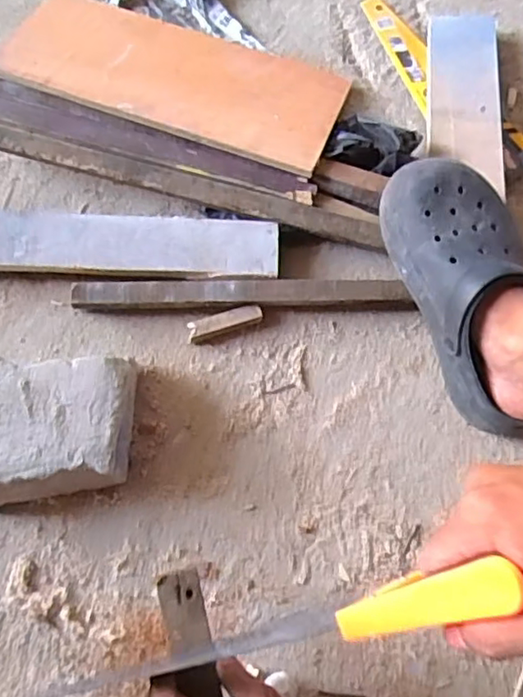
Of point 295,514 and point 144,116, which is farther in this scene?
point 144,116

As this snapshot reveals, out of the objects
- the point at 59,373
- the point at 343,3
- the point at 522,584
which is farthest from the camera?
the point at 343,3

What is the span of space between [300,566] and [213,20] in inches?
25.83

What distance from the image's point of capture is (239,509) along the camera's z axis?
0.591 metres

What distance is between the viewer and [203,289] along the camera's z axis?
626mm

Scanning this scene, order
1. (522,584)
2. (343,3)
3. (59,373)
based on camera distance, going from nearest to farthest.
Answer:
(522,584)
(59,373)
(343,3)

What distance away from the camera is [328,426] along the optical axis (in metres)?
0.618

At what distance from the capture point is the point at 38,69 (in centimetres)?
68.6

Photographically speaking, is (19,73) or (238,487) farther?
(19,73)

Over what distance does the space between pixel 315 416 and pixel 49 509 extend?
10.66 inches

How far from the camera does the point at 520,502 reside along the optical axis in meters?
0.281

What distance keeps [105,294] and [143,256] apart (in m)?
0.056

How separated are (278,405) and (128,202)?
289 millimetres

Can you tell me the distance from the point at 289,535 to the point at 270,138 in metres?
0.416

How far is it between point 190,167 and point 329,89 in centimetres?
19.7

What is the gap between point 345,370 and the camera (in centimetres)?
63.8

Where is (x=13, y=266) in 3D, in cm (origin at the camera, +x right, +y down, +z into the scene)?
(-25.9, -8.6, 63.2)

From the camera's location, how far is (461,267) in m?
0.558

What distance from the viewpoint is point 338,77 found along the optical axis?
747 millimetres

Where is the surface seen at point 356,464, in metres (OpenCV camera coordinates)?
(0.092, 0.112, 0.606)

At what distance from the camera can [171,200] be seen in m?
0.688

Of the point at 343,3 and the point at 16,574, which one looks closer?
the point at 16,574

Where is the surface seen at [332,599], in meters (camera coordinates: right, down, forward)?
(0.063, 0.226, 0.564)
